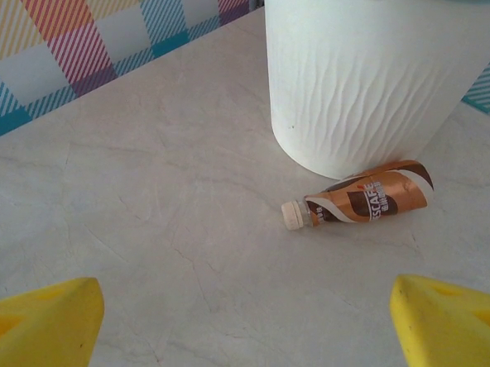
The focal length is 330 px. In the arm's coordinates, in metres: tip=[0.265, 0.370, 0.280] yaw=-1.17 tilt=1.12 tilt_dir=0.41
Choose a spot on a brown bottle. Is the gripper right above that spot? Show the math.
Brown bottle: pixel (368, 197)
Going straight down, the gripper lands: below the image
Error right in the image: about 0.132 m
Error up in the image: about 0.163 m
Image right, in the arm's axes = (cos(yaw), sin(yaw)) = (cos(-1.17), sin(-1.17)) = (0.390, -0.921)
Image up, in the arm's axes = (-sin(yaw), cos(yaw)) = (0.921, 0.390)
Move = error right * image right + error up * image up = 0.132 * (0.390, -0.921) + 0.163 * (0.921, 0.390) = (0.202, -0.058) m
Target = tip + move = (0.265, 0.370) + (0.202, -0.058) = (0.467, 0.312) m
Length of the move = sqrt(0.202^2 + (-0.058)^2) = 0.210 m
Lined up (within 0.02 m)? 0.210 >= 0.02, so no
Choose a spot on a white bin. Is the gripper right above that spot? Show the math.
White bin: pixel (352, 79)
Going straight down, the gripper lands: below the image
Error right in the image: about 0.097 m
Error up in the image: about 0.213 m
Image right, in the arm's axes = (cos(yaw), sin(yaw)) = (cos(-1.17), sin(-1.17)) = (0.390, -0.921)
Image up, in the arm's axes = (-sin(yaw), cos(yaw)) = (0.921, 0.390)
Move = error right * image right + error up * image up = 0.097 * (0.390, -0.921) + 0.213 * (0.921, 0.390) = (0.234, -0.006) m
Target = tip + move = (0.265, 0.370) + (0.234, -0.006) = (0.499, 0.364) m
Length of the move = sqrt(0.234^2 + (-0.006)^2) = 0.234 m
Lined up (within 0.02 m)? 0.234 >= 0.02, so no
